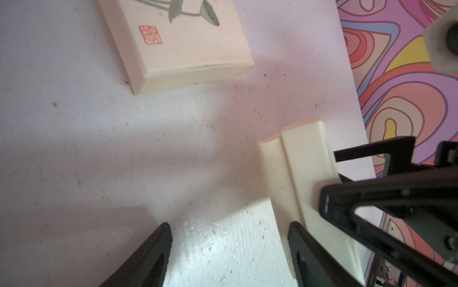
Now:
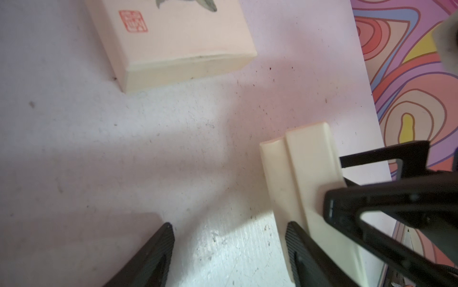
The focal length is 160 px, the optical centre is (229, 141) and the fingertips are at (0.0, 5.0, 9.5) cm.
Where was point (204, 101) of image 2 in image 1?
[205, 104]
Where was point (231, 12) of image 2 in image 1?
[232, 26]
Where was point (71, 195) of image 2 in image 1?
[87, 187]
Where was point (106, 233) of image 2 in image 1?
[117, 222]
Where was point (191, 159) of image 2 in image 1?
[193, 157]
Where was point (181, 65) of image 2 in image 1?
[188, 73]
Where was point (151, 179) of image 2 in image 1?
[158, 174]
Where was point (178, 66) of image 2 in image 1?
[186, 74]
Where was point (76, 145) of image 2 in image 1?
[92, 142]
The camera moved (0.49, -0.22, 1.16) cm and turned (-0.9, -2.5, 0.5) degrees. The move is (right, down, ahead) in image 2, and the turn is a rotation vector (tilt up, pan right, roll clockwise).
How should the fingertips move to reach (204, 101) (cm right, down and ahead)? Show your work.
Same point in image 1: (205, 104)
Lens distortion: small
Corrected for the turn = (205, 104) rotated by (0.9, 2.5, -0.5) degrees = (212, 102)
Parallax in x = 212 - 204 = 8 px, too small to triangulate
Depth by eye: about 12.6 cm
Right of the camera: about -2.0 cm
Down from the camera: about -2.9 cm
Offset = (right, down, depth) - fingertips = (-2.0, -2.9, 12.6) - (0.0, 5.0, 9.5) = (-2.0, -7.9, 3.1) cm
Between the fingers? no
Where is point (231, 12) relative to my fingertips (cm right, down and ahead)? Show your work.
Same point in image 1: (232, 26)
Lens distortion: small
Corrected for the turn = (232, 26) rotated by (0.9, 2.5, -0.5) degrees = (238, 22)
Parallax in y = 22 - 12 = 10 px
Pixels from centre = 22 - 141 = -119 px
Depth = (focal length * move down - pixels from centre * move ahead) / parallax = (160 * (-0.22) - (-119) * 1.16) / 10 = (-35.2 - (-138.04)) / 10 = 102.84 / 10 = 10.3 cm
Right of the camera: about 0.1 cm
Down from the camera: about -7.8 cm
Offset = (right, down, depth) - fingertips = (0.1, -7.8, 10.3) - (0.0, 5.0, 9.5) = (0.1, -12.8, 0.8) cm
Between the fingers? no
